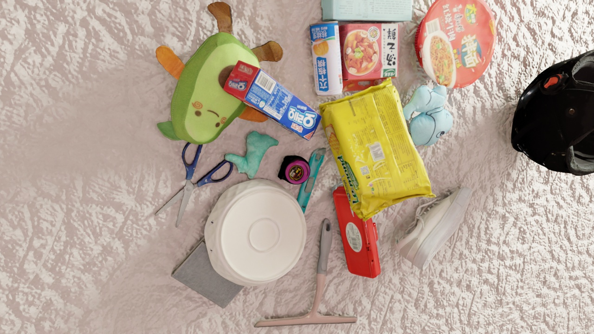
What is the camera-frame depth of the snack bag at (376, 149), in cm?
80.6
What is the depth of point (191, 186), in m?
0.773
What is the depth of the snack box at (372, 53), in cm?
83.5
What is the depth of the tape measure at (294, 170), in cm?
83.3
